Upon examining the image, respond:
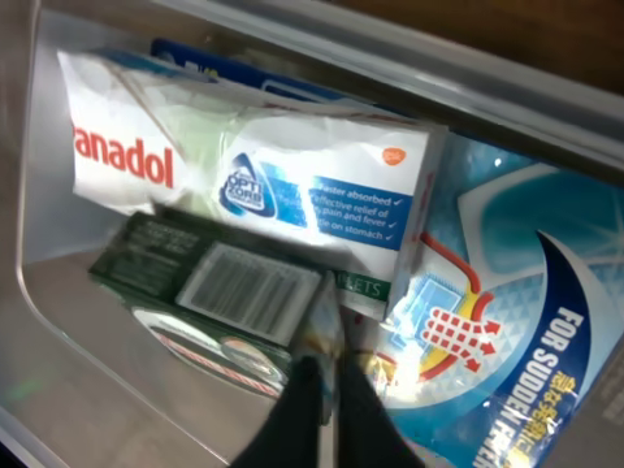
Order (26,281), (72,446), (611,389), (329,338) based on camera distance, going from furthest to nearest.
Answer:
(72,446) > (26,281) > (611,389) > (329,338)

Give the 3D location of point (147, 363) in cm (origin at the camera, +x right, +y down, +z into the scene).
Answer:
(-9.2, 7.3, 24.0)

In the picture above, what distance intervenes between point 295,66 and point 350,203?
0.086 metres

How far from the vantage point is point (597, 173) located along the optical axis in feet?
0.412

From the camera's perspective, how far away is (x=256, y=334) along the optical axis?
9.9 cm

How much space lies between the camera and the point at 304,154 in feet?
0.325

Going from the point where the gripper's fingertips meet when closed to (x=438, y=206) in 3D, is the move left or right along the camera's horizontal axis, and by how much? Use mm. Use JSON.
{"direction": "right", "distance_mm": 33}

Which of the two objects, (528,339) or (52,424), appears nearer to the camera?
(528,339)

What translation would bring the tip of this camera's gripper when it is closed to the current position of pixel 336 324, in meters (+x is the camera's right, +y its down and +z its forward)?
(0.003, -0.010, 0.017)

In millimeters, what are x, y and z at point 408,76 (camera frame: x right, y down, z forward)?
(34, -55, 144)

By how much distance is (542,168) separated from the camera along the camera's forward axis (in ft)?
0.345

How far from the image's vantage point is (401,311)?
0.133 m

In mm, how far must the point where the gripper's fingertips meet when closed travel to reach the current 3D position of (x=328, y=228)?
37

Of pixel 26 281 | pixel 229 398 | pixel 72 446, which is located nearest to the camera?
pixel 229 398

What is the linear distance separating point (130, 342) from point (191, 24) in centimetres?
17.1

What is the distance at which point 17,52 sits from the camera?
9.00 inches

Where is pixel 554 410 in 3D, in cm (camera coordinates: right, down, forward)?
(7.1, 5.2, 12.0)

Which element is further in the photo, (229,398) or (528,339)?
(229,398)

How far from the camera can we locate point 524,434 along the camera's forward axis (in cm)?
12.7

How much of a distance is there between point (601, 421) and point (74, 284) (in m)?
0.266

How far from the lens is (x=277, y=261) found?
108 mm

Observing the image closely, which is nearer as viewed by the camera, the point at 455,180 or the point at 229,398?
the point at 455,180

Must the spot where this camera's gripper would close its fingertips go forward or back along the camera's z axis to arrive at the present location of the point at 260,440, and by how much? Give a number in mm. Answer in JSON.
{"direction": "back", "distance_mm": 36}

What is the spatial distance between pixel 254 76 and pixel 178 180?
42mm

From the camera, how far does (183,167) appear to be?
11.5 centimetres

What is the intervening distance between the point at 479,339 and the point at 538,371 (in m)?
0.018

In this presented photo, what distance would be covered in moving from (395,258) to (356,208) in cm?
1.5
